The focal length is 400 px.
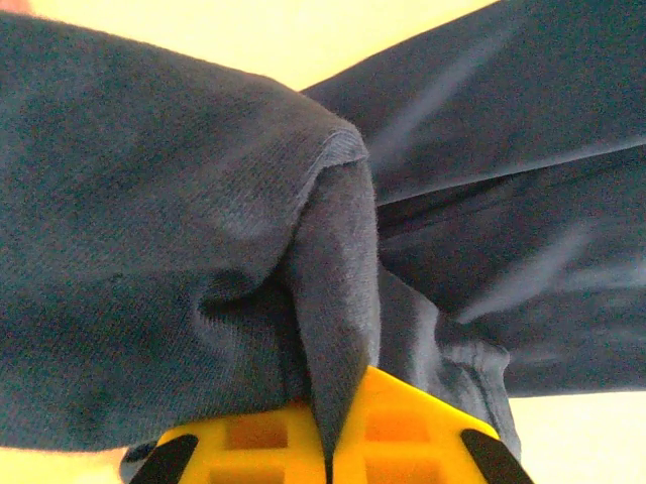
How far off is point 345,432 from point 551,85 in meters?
0.189

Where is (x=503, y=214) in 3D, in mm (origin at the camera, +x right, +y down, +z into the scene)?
(95, -14, 210)

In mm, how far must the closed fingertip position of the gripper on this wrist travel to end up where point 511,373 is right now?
185

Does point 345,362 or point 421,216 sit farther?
point 421,216

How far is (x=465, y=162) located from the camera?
0.687 ft

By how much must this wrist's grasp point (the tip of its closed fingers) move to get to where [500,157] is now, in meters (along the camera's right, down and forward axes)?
(0.088, -0.078, 0.108)

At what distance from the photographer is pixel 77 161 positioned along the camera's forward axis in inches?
2.64

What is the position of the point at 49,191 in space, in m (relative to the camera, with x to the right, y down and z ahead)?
(-0.046, -0.008, 0.066)

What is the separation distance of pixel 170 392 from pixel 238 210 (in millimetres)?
33

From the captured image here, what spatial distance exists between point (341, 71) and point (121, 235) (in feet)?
0.621

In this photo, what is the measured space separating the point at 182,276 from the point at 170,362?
15 millimetres

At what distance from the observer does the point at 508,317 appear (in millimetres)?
226

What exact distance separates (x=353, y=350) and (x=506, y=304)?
0.611 ft

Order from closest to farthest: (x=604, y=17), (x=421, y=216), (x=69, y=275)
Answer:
(x=69, y=275) → (x=604, y=17) → (x=421, y=216)

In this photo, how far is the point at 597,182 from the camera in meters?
0.186

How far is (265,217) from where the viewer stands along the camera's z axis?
0.068 metres

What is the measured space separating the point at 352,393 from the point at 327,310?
0.015 m

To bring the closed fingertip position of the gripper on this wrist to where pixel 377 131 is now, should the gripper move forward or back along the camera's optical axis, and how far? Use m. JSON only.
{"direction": "forward", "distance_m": 0.130}

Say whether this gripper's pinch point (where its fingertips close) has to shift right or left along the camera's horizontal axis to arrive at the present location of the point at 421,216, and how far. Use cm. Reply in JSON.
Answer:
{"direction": "right", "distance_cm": 5.4}

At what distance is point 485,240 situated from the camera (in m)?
0.218

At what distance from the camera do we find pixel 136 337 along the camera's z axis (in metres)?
0.068

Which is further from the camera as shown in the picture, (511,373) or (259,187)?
(511,373)

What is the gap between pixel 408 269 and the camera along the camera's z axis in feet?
0.777

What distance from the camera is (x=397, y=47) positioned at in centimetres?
20.6

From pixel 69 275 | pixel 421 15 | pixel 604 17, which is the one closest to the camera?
pixel 69 275

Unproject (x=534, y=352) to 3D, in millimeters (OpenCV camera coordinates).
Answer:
(121, 64, 226)
